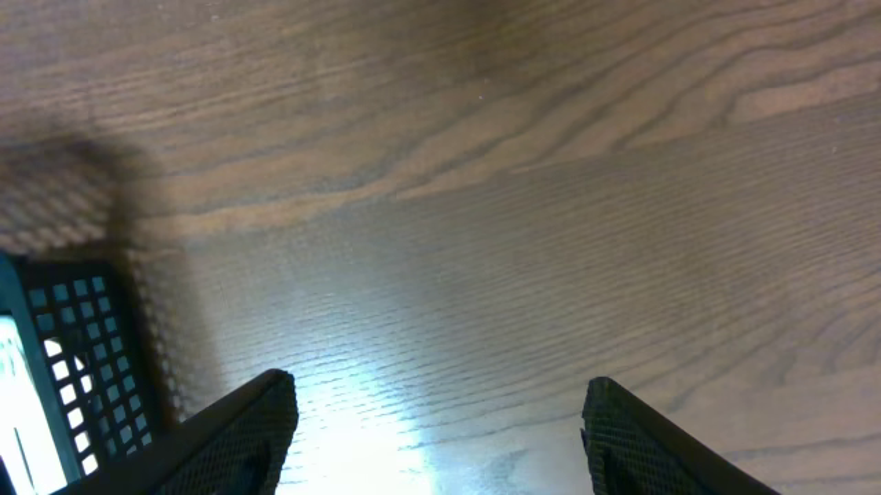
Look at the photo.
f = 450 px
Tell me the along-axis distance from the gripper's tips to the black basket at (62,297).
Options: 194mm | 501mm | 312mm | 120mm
120mm
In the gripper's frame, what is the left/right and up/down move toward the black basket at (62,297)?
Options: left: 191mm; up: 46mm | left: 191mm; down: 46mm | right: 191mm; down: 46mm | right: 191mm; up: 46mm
left: 191mm; down: 46mm
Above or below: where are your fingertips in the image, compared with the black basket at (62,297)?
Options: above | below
below
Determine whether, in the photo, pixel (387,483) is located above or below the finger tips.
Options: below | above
below
